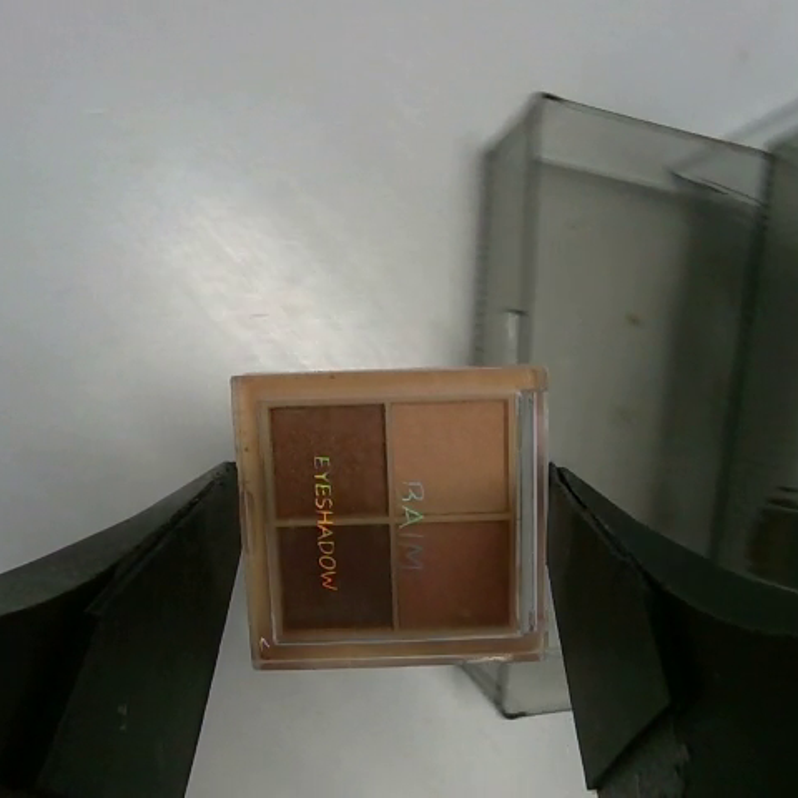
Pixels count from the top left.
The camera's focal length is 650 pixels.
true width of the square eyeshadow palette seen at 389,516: 6.4 centimeters
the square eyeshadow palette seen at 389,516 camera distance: 13.8 centimeters
